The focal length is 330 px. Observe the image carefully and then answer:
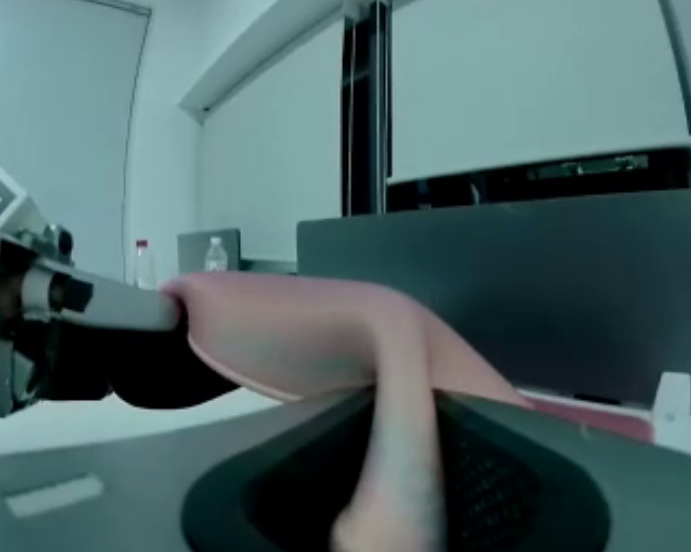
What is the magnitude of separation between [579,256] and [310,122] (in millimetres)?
923

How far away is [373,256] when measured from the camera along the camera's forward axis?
0.55 metres

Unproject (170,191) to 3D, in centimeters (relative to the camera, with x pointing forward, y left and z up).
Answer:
(171.1, 97.9, 43.8)

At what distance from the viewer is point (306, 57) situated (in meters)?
0.99

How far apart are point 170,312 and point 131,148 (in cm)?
183.2

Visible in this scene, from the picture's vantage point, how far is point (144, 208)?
64.65 inches

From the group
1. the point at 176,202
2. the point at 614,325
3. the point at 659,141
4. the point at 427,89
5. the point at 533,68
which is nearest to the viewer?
the point at 614,325

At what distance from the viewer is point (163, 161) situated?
166.7 cm

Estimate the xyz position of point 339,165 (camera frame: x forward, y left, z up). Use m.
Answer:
(0.909, 0.024, 0.316)

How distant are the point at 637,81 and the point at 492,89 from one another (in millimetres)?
300

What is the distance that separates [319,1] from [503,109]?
2.434 feet

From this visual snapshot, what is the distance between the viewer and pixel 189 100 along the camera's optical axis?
159.5 centimetres

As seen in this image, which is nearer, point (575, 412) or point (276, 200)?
point (575, 412)

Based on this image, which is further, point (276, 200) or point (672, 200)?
point (276, 200)

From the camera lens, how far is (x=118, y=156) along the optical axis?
1540 millimetres

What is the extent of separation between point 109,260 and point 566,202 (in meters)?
1.95

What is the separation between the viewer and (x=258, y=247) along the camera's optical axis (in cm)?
129.6

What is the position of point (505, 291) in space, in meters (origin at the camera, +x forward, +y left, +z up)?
(0.374, -0.197, -0.023)

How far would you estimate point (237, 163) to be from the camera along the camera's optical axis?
4.608 feet

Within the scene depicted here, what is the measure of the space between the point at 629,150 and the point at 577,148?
9.7 centimetres

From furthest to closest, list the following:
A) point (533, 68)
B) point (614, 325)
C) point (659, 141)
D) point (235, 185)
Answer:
1. point (235, 185)
2. point (533, 68)
3. point (659, 141)
4. point (614, 325)

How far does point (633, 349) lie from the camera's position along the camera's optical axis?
26.5 centimetres

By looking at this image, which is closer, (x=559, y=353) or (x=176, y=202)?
(x=559, y=353)
